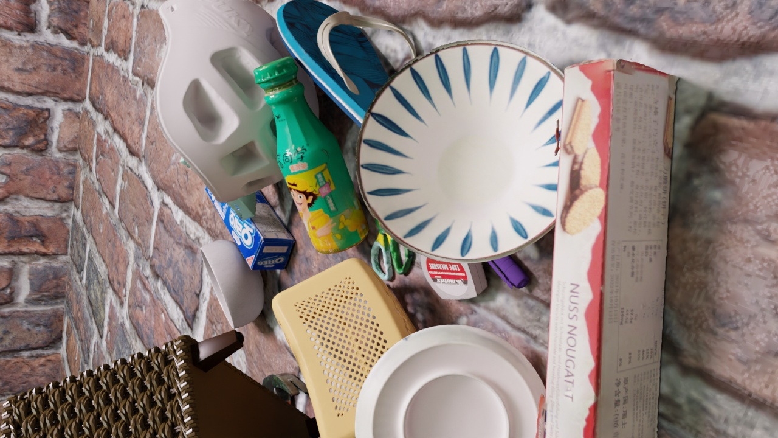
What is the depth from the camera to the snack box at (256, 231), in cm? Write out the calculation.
Opposite edges: (208, 188), (259, 270)
Real span parallel to the image plane ≈ 14.7 cm
Span in pixels = √((259 - 208)² + (270 - 188)²) = 97 px
Focal length ≈ 560 px
Distance = focal length · real span / span in pixels = 560 · 14.7 / 97 = 84.9 cm
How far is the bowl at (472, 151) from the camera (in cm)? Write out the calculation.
Opposite edges: (463, 41), (463, 262)
Real span parallel to the image plane ≈ 17.9 cm
Span in pixels = 262 - 41 = 221 px
Distance = focal length · real span / span in pixels = 560 · 17.9 / 221 = 45.4 cm
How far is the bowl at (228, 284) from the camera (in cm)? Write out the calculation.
Opposite edges: (214, 240), (252, 321)
Real span parallel to the image plane ≈ 13.5 cm
Span in pixels = √((252 - 214)² + (321 - 240)²) = 89 px
Distance = focal length · real span / span in pixels = 560 · 13.5 / 89 = 84.9 cm
